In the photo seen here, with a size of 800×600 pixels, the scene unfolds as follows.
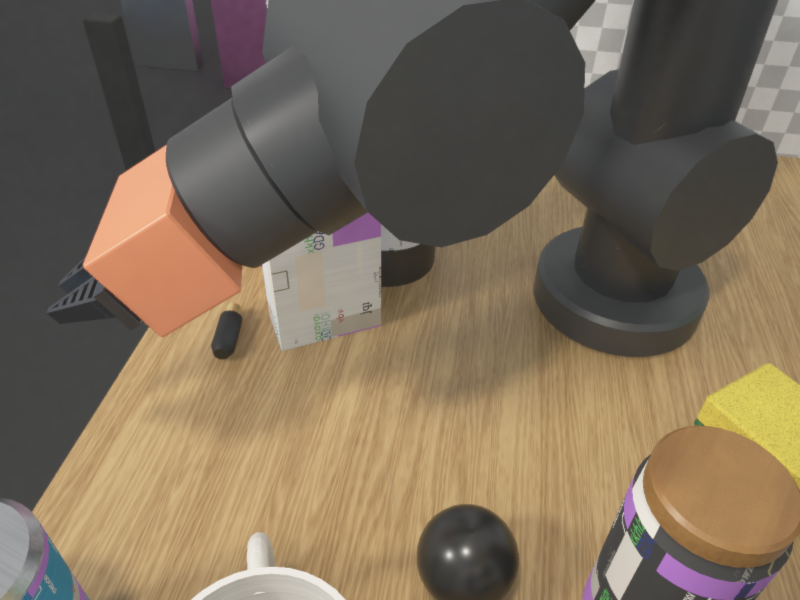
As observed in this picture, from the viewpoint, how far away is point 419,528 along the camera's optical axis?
1.355ft

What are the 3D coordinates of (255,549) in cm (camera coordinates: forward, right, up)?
(30.7, -6.6, -11.5)

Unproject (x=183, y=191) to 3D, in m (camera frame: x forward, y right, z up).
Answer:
(0.287, -0.093, 0.047)

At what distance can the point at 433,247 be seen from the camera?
1.936ft

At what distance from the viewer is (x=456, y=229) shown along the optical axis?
0.29 metres

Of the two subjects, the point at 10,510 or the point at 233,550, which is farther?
the point at 233,550

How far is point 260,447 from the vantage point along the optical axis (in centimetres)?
45.5

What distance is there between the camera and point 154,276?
0.29 metres

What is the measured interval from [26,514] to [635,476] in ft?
0.88

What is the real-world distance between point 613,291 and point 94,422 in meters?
0.40

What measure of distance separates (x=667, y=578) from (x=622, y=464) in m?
0.17

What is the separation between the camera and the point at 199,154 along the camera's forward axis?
0.941ft

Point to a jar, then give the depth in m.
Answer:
(699,522), 0.268 m

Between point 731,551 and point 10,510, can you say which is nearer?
point 731,551

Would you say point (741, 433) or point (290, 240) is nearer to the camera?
point (290, 240)

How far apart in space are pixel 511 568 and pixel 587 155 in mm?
284

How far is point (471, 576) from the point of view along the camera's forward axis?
34.1 cm

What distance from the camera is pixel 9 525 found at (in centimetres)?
27.8

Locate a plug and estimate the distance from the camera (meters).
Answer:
(227, 332), 0.512 meters
